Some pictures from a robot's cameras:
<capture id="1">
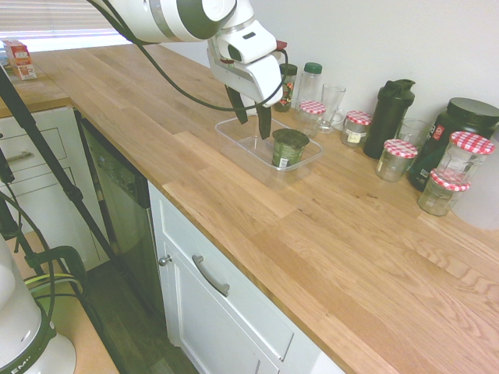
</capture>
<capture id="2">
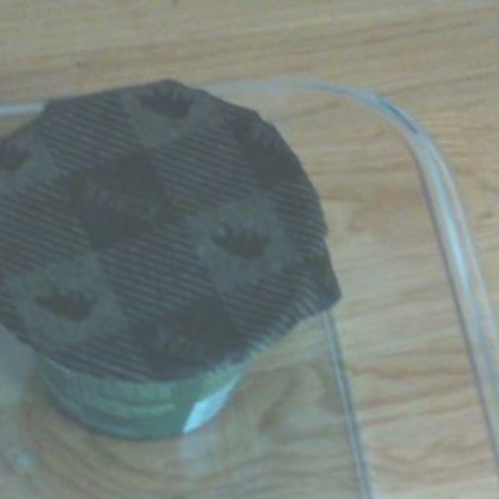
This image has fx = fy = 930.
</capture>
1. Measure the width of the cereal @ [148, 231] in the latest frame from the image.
Around 9.2 cm across.
